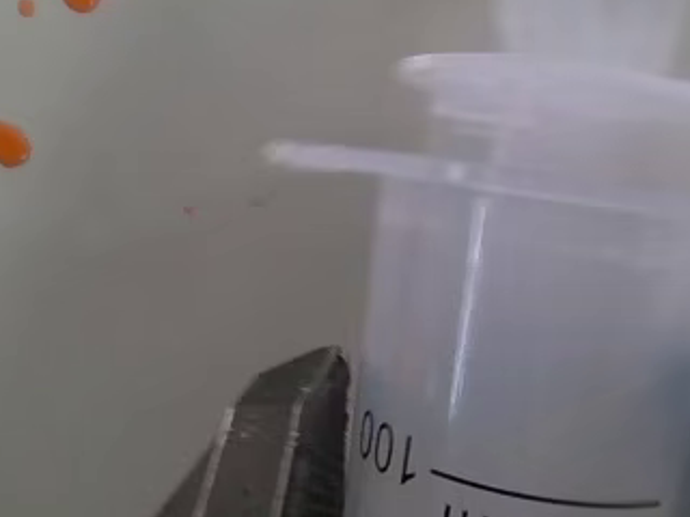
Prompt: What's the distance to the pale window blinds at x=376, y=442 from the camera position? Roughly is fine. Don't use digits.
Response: Not in the image.

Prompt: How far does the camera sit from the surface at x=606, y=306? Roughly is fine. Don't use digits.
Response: Eight centimetres.

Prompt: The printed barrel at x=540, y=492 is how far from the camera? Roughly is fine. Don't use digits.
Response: Eight centimetres.

